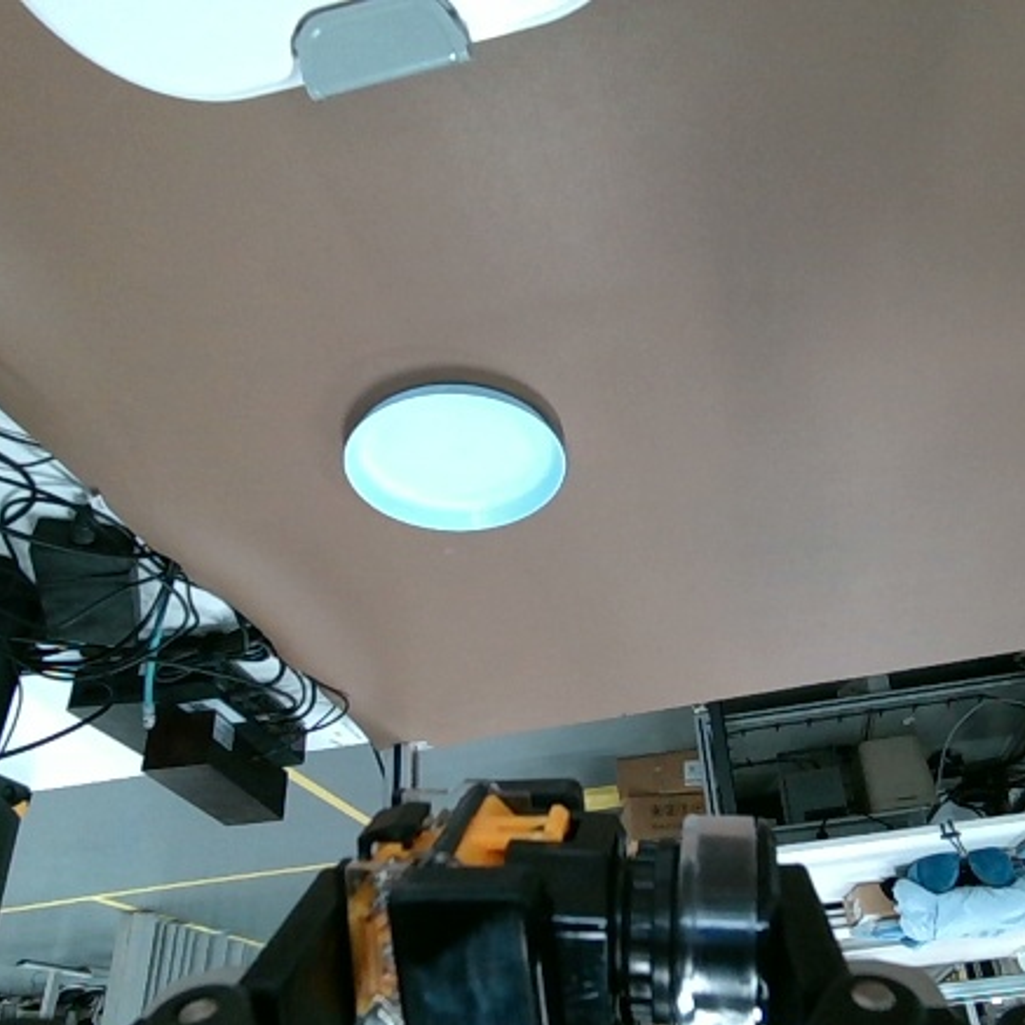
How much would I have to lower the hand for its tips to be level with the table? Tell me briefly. The tips are 47.1 centimetres up.
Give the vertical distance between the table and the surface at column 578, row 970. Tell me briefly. It's 48.7 centimetres up.
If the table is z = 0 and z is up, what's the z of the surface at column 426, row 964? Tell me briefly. It's 48.6 centimetres up.
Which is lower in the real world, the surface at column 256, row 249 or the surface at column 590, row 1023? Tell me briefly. The surface at column 256, row 249 is lower.
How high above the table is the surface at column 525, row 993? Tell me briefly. Its height is 49.0 centimetres.
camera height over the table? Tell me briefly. The camera is at 50.7 centimetres.
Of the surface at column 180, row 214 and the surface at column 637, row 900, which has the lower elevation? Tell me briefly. The surface at column 180, row 214 is lower.
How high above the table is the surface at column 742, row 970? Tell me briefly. Its height is 48.9 centimetres.
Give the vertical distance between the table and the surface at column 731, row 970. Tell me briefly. It's 48.9 centimetres up.
